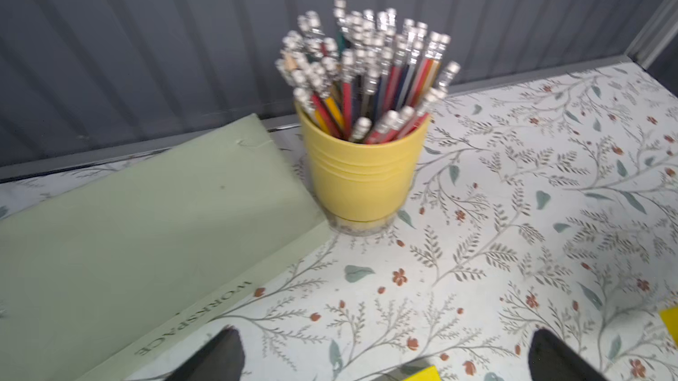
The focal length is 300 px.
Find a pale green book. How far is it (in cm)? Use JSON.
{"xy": [110, 269], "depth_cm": 26.5}
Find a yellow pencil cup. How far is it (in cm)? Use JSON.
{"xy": [362, 175], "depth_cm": 24.8}
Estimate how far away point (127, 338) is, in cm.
23.9
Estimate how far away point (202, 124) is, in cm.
43.9
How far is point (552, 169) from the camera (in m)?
0.430
